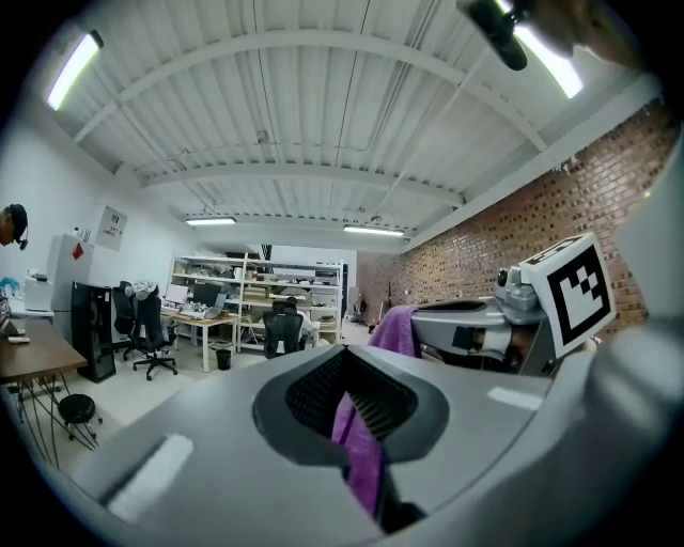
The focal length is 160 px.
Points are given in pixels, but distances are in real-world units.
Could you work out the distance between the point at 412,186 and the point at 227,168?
It's about 3.12 metres.

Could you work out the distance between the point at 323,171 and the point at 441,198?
It's about 2.12 metres.

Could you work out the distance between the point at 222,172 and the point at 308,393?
It's about 3.15 metres.

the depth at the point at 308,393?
0.07 metres or so.

